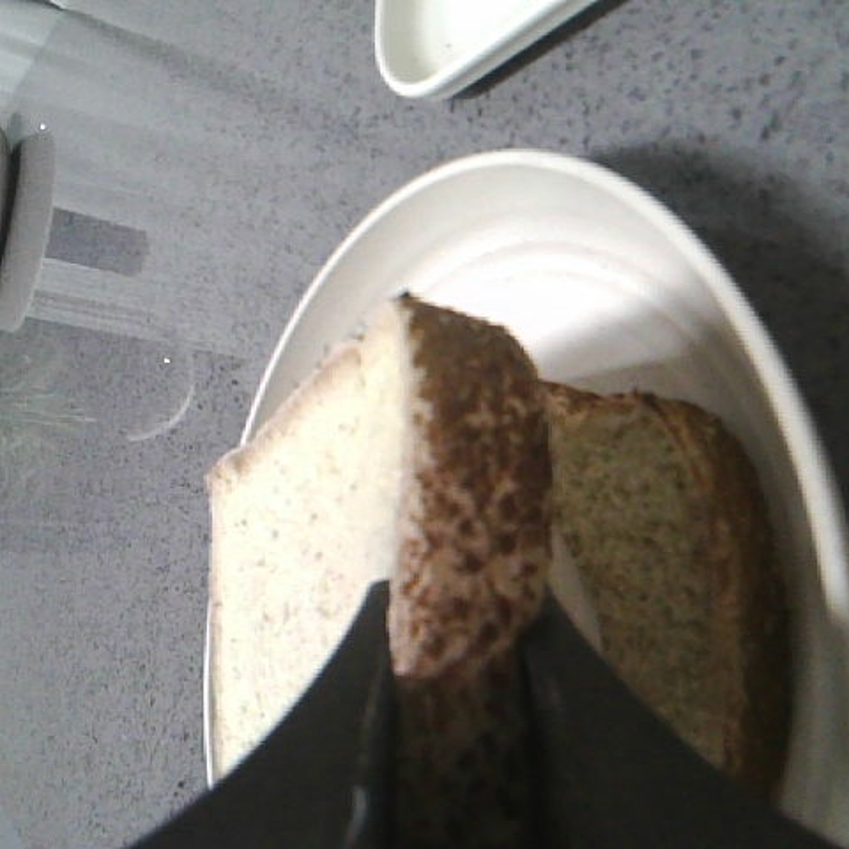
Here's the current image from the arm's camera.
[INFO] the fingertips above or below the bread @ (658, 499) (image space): below
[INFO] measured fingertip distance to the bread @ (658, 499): 3.6 centimetres
